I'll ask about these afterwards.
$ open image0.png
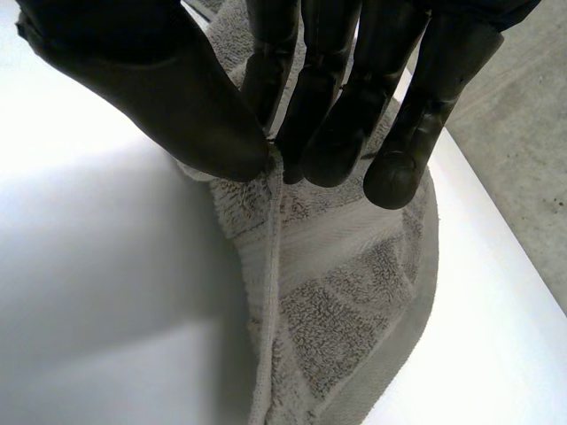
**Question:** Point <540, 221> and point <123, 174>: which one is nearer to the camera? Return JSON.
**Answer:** {"result": "point <123, 174>"}

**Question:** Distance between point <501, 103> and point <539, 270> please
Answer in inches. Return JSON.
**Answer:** {"result_in": 10.9}

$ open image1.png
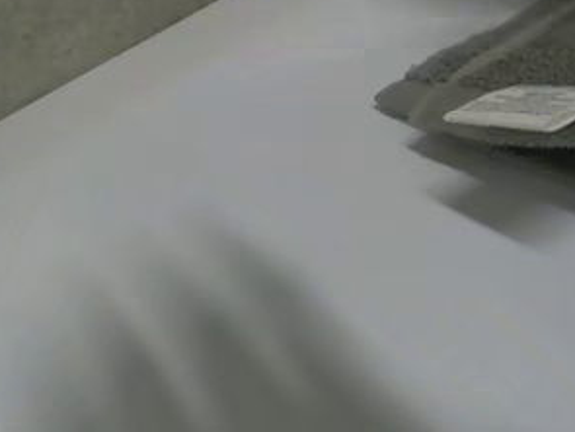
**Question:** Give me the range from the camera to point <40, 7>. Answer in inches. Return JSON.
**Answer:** {"result_in": 23.6}

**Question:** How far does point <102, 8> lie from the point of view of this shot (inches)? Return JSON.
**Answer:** {"result_in": 24.6}

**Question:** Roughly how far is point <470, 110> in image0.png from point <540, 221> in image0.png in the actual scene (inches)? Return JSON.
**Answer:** {"result_in": 8.5}

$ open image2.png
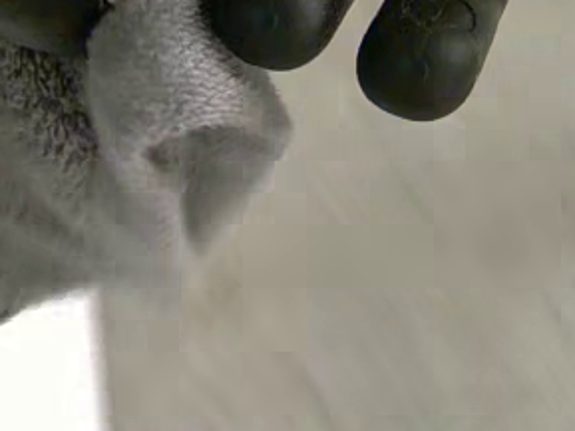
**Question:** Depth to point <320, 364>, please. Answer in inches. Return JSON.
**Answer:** {"result_in": 23.0}

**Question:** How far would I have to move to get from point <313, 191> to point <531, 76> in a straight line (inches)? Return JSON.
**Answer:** {"result_in": 7.1}

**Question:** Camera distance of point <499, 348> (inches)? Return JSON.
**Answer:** {"result_in": 22.1}

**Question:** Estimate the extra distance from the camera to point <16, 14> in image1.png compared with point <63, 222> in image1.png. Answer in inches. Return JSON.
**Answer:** {"result_in": 7.0}

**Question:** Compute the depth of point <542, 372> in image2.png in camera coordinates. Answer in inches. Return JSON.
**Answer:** {"result_in": 21.8}

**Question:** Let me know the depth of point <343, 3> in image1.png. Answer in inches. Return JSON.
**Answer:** {"result_in": 21.8}

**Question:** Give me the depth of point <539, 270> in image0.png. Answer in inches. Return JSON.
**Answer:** {"result_in": 21.6}

